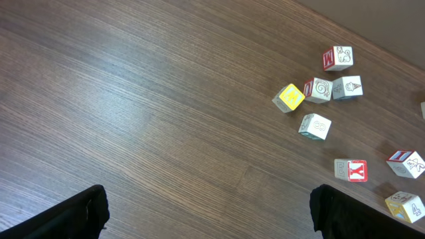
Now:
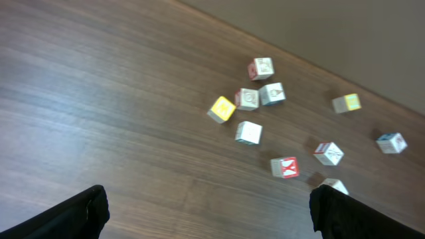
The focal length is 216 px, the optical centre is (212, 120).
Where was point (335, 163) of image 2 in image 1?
[414, 176]
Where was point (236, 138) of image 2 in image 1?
[300, 130]
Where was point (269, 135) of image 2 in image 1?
[336, 132]
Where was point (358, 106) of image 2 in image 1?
out of view
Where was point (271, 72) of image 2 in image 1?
[351, 63]
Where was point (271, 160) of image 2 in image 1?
[335, 160]
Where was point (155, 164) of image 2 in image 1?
[214, 144]
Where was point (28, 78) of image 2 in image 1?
[110, 48]
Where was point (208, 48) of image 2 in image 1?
[281, 31]
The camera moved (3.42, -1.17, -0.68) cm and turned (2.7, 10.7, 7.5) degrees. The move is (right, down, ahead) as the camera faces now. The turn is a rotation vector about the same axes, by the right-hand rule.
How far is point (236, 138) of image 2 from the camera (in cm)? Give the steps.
In image 1: (300, 130)
Lens distortion: small
Corrected for the turn = (300, 130) rotated by (-2.7, -10.7, -7.5) degrees = (257, 131)
Parallax in x = 257 - 236 = 21 px
Pixels from centre = 257 - 212 = 45 px
Depth = (focal length * move right - pixels from centre * move ahead) / parallax = (216 * 3.42 - 45 * (-0.68)) / 21 = (738.72 - (-30.6)) / 21 = 769.32 / 21 = 36.6 cm
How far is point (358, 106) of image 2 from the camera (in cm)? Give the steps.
In image 1: out of view, so can't triangulate
Estimated depth ~ 40.3 cm
